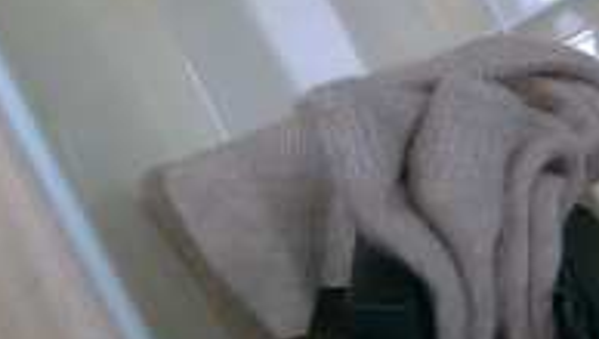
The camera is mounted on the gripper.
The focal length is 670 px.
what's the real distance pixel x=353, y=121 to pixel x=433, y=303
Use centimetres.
2.5 cm
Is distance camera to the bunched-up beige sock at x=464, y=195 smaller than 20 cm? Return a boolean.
true
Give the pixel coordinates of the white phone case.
The camera can't see the white phone case from here.
